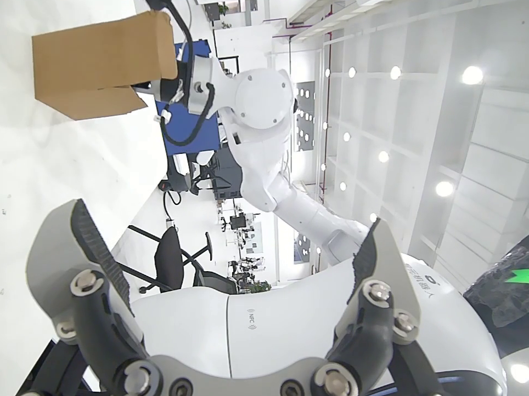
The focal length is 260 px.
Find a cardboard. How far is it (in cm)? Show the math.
Location: (86, 69)
Edge pixels: (34, 84), (174, 54)
Apparent size = √((174 - 34)² + (84 - 54)²) = 143 px
Real size ≈ 17.1 cm
Depth = focal length × real size / apparent size = 260 × 17.1 / 143 = 31.1 cm
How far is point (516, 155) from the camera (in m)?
3.02
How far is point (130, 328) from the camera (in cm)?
7.8
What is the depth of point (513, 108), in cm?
298.1
